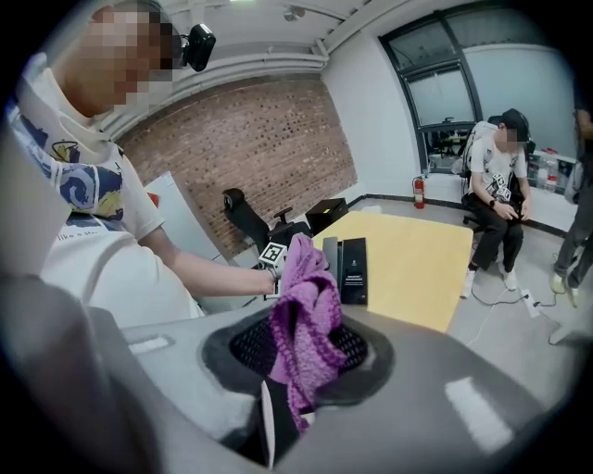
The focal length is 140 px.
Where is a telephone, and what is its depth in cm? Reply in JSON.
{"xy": [353, 271], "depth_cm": 33.7}
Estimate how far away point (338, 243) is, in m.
0.410
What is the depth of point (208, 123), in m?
1.188
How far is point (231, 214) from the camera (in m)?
1.069
